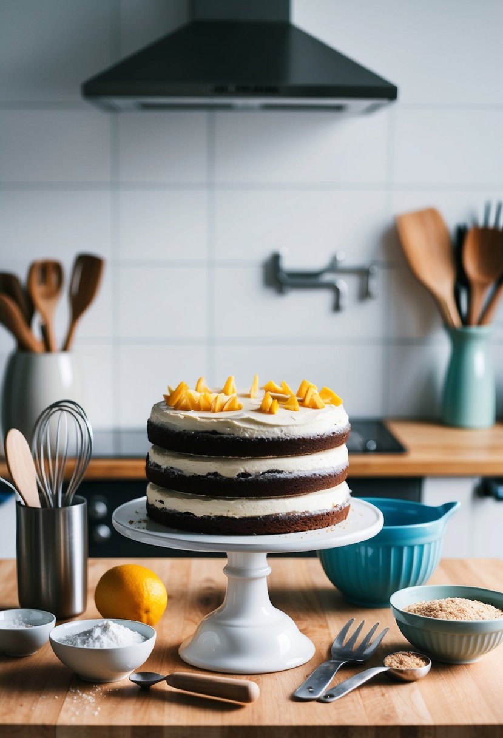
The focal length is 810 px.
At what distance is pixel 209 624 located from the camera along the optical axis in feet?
3.57

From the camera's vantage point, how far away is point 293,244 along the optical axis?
8.48 ft

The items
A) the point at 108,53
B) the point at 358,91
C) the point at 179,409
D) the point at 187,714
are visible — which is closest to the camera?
the point at 187,714

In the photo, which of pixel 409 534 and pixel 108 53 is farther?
pixel 108 53

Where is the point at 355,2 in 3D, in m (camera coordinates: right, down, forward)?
(0.32, -1.12, 2.49)

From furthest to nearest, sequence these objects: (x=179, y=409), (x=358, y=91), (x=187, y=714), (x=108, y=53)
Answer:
(x=108, y=53) → (x=358, y=91) → (x=179, y=409) → (x=187, y=714)

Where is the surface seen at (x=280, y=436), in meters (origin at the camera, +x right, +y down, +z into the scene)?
(0.04, 0.09, 1.06)

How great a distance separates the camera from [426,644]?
103cm

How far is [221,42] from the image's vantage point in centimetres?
215

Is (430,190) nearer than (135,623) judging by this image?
No

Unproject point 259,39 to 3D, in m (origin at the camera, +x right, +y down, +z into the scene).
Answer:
(0.02, -0.89, 2.19)

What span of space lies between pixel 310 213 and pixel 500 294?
2.09 feet

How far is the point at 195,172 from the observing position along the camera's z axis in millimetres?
2533

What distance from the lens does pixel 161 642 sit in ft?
3.68

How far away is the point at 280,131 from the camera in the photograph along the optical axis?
8.28 feet

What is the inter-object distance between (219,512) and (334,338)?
1613 millimetres

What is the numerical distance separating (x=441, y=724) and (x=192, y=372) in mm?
1801

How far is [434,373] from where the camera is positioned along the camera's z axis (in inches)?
104

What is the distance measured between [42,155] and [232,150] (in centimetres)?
59

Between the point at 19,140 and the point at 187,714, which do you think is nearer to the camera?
the point at 187,714

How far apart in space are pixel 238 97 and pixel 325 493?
49.5 inches

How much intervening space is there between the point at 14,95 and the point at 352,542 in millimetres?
1999

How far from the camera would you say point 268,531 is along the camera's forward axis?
3.47ft
